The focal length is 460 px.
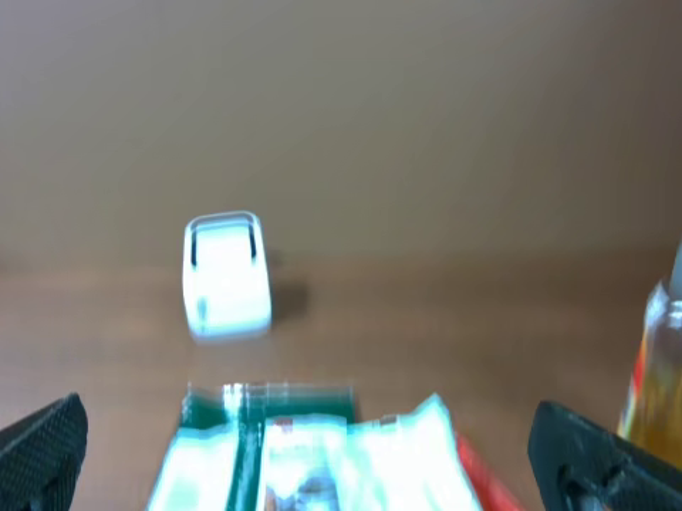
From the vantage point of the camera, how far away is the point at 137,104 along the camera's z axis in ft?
1.855

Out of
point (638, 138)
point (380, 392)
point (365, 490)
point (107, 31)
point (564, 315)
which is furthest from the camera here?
point (638, 138)

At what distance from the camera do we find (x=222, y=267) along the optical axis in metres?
0.479

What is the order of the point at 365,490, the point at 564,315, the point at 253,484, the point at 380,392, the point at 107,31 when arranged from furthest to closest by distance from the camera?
the point at 107,31
the point at 564,315
the point at 380,392
the point at 253,484
the point at 365,490

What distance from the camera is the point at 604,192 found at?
1.986 ft

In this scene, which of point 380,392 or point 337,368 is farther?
point 337,368

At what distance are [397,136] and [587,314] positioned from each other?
290 millimetres

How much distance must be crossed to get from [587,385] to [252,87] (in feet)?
1.537

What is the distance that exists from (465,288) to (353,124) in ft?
0.788

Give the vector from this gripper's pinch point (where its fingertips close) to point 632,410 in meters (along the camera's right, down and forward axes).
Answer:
(0.175, 0.055, 0.182)

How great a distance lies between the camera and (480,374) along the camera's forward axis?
15.73 inches

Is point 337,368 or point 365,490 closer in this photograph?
point 365,490

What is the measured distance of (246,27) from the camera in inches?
20.71

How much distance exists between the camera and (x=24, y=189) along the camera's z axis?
0.616 m

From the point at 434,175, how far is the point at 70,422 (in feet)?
1.829

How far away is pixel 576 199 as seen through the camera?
610mm

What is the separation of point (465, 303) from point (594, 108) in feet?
0.934

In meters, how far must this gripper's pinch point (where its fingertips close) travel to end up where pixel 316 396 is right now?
0.298

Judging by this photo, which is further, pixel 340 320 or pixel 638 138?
pixel 638 138

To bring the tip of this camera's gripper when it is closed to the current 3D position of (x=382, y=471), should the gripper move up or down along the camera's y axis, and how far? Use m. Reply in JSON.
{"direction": "down", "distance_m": 0.084}

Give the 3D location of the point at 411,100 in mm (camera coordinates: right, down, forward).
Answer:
(84, -187, 561)

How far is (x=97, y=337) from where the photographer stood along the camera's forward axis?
18.82 inches

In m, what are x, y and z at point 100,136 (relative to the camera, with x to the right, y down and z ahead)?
(-0.318, -0.157, 0.584)

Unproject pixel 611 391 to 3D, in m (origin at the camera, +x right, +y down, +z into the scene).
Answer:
(0.211, 0.106, 0.374)

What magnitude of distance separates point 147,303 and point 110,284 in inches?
3.57

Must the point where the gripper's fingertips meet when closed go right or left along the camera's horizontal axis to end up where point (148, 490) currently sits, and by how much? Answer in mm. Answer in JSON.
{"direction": "left", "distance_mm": 124}

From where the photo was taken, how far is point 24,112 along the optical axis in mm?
571
